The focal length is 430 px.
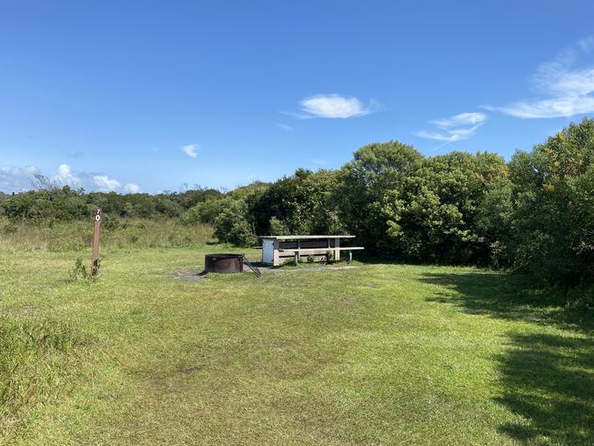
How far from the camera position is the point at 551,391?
11.5 feet

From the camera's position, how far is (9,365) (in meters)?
3.46

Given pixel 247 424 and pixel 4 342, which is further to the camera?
pixel 4 342

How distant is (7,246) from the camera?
14253 mm

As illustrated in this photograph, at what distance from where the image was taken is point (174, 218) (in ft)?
103

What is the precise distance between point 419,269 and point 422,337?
22.5ft

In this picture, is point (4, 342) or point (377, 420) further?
point (4, 342)

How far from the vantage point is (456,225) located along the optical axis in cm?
1287

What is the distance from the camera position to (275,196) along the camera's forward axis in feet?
66.1

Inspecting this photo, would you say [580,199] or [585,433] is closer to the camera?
[585,433]

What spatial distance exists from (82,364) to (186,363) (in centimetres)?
92

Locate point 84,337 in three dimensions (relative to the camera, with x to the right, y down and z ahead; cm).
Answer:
(-224, 120, 449)

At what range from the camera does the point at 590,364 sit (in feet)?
13.6

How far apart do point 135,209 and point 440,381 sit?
35.2 m

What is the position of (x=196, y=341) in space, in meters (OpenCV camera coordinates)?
(-1.11, 1.31, 4.73)

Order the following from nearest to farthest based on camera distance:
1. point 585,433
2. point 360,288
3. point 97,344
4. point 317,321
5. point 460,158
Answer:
point 585,433 → point 97,344 → point 317,321 → point 360,288 → point 460,158

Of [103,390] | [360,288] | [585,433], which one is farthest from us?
[360,288]

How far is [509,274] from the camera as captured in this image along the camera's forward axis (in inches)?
423

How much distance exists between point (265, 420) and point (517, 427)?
1717 millimetres

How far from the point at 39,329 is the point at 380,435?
3536 mm

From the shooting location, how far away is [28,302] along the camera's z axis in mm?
6481

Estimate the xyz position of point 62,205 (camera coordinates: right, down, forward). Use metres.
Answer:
(-14.91, -1.12, 27.21)

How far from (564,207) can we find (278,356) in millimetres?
5538
